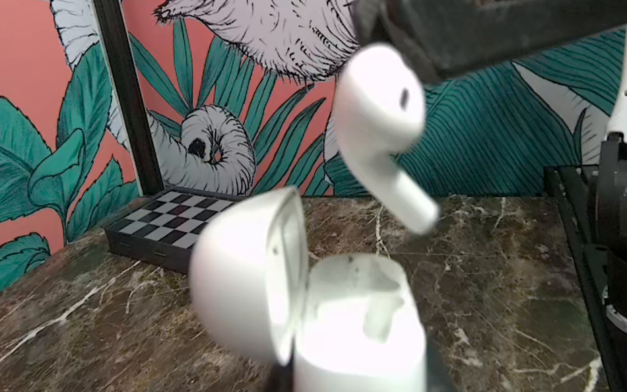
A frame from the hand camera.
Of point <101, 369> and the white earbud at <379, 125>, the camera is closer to the white earbud at <379, 125>.
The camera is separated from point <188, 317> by 525 millimeters.
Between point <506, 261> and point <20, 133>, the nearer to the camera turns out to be point <506, 261>.
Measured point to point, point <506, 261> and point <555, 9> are 458 millimeters apart.
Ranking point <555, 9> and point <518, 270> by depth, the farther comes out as point <518, 270>.
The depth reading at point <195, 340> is 493 millimeters.
